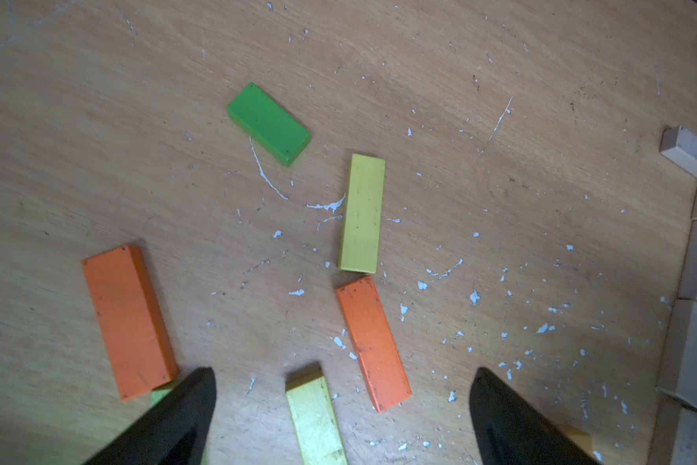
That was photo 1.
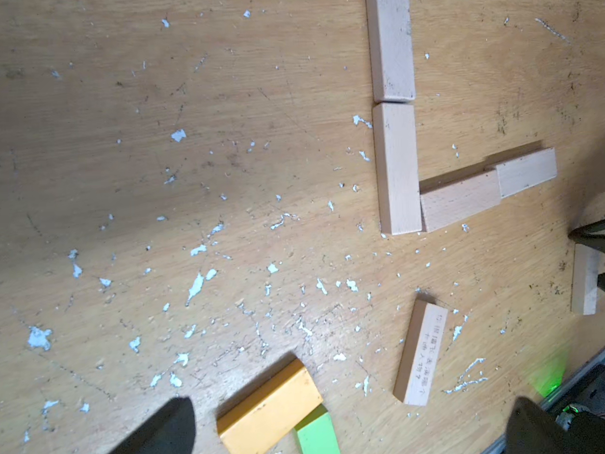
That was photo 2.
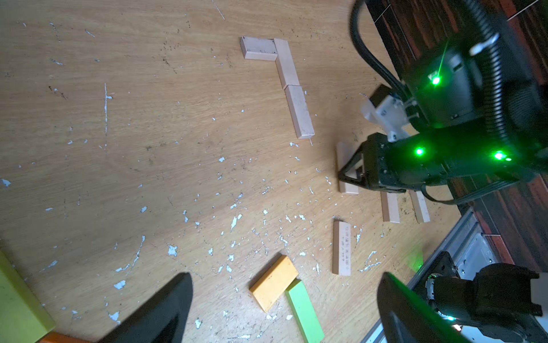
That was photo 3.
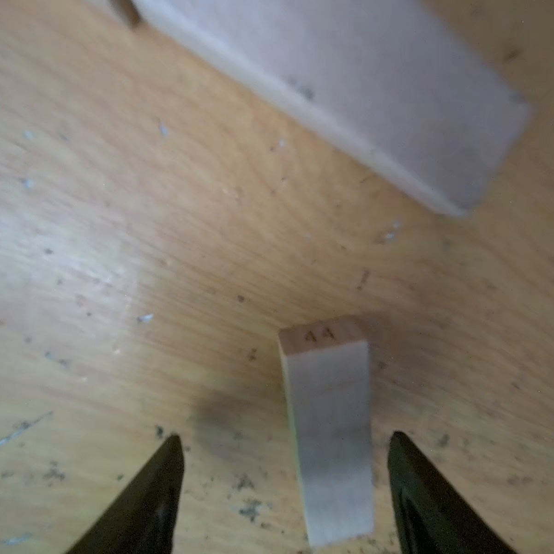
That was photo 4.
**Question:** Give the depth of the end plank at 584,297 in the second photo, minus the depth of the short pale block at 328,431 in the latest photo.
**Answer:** 276 mm

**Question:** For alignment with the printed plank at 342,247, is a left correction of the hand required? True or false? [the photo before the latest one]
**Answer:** False

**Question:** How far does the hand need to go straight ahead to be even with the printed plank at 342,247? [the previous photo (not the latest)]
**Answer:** 158 mm

